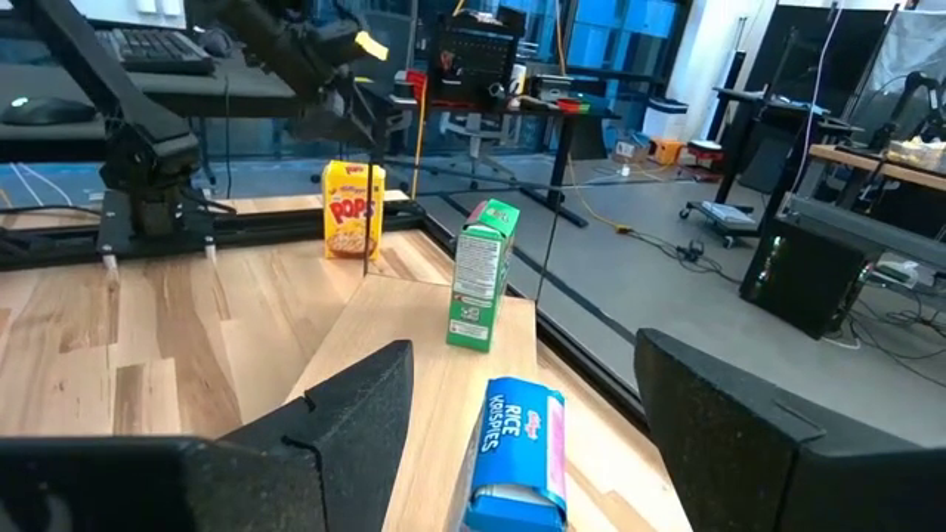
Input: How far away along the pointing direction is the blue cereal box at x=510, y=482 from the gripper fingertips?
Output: about 40 mm
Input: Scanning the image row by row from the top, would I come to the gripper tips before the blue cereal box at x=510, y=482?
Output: yes
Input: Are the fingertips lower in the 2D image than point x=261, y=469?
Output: no
